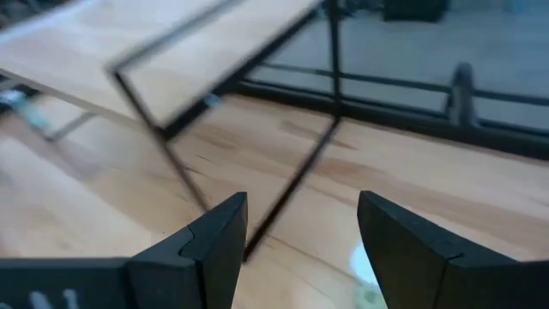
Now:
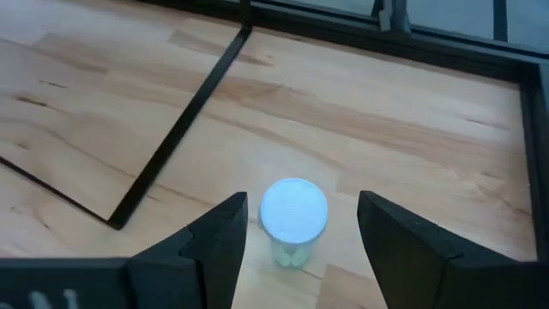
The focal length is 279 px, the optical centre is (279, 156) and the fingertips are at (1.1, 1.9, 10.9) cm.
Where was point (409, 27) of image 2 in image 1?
[477, 121]
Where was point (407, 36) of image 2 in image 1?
[474, 128]
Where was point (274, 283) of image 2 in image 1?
out of view
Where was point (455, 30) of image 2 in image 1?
[523, 122]
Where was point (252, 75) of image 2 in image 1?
[341, 156]
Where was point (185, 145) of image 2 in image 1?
[290, 207]
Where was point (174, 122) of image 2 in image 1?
[280, 189]
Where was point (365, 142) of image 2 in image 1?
[436, 216]
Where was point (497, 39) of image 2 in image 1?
out of view
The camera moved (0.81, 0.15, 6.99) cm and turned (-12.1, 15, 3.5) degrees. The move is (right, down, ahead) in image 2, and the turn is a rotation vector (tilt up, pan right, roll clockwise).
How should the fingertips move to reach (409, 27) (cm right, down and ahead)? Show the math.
Same point in image 1: (477, 121)
Lens distortion: small
With the camera's turn undone = (477, 121) rotated by (12.1, -15, -3.5) degrees = (385, 58)
Shift in y = 58 - 27 = 31 px
Pixels from centre = 58 - 156 = -98 px
Depth = (focal length * move down - pixels from centre * move ahead) / shift = (279 * 0.15 - (-98) * 6.99) / 31 = (41.85 - (-685.02)) / 31 = 726.87 / 31 = 23.4 cm
Right of the camera ≈ 11.1 cm
Down from the camera ≈ -11.0 cm
Offset = (right, down, depth) - fingertips = (11.1, -11.0, 23.4) - (1.1, 1.9, 10.9) = (10.0, -12.9, 12.5) cm
Between the fingers? no
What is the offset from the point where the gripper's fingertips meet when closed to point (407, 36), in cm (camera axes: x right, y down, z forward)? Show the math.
Same point in image 1: (474, 128)
Lens distortion: small
With the camera's turn undone = (474, 128) rotated by (12.1, -15, -3.5) degrees = (383, 65)
Shift in y = 65 - 36 = 29 px
Pixels from centre = 65 - 156 = -91 px
Depth = (focal length * move down - pixels from centre * move ahead) / shift = (279 * 0.15 - (-91) * 6.99) / 29 = (41.85 - (-636.09)) / 29 = 677.94 / 29 = 23.4 cm
Right of the camera ≈ 10.9 cm
Down from the camera ≈ -10.2 cm
Offset = (right, down, depth) - fingertips = (10.9, -10.2, 23.4) - (1.1, 1.9, 10.9) = (9.8, -12.1, 12.5) cm
Between the fingers? no
